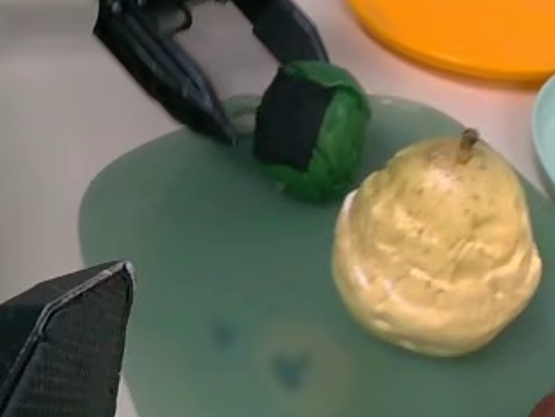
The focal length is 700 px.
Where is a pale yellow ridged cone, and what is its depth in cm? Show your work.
Location: (437, 265)
Edges: (359, 319), (519, 181)
Apparent size = √((519 − 359)² + (319 − 181)²) = 211 px
Physical size ≈ 7.2 cm
Depth = focal length × physical size ÷ apparent size = 700 × 7.2 ÷ 211 = 23.9 cm
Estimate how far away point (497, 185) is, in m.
0.226
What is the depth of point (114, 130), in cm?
35.7
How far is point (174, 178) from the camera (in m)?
0.335
